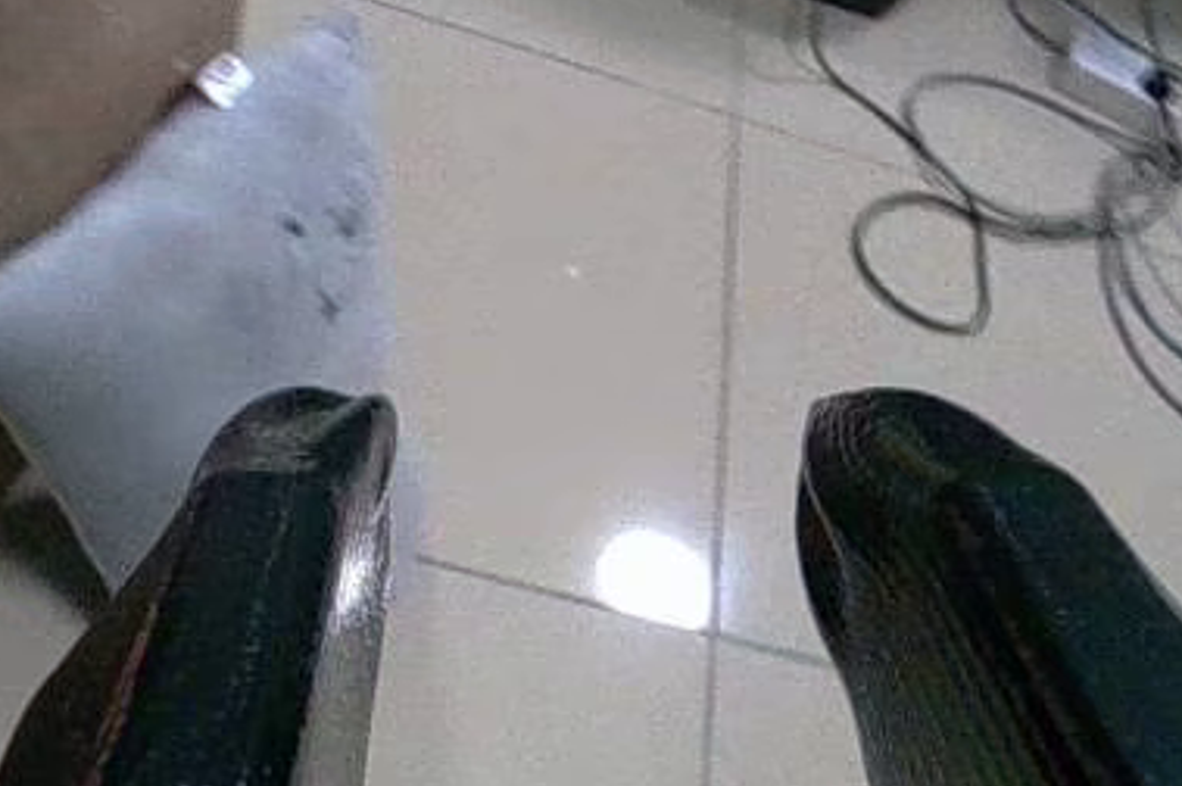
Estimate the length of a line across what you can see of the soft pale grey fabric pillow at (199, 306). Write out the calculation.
True span: about 21.5 cm
Edge pixels: (18, 442), (378, 173)
Span in pixels = sqrt((378 - 18)^2 + (442 - 173)^2) = 449 px
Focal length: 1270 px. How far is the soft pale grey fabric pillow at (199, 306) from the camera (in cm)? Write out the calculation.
Depth = focal length * true span / span in pixels = 1270 * 21.5 / 449 = 60.8 cm
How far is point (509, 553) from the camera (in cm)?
88.8
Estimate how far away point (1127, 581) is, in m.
0.07
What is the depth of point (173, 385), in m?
0.57
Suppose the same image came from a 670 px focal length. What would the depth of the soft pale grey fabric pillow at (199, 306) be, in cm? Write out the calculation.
Depth = focal length * true span / span in pixels = 670 * 21.5 / 449 = 32.1 cm
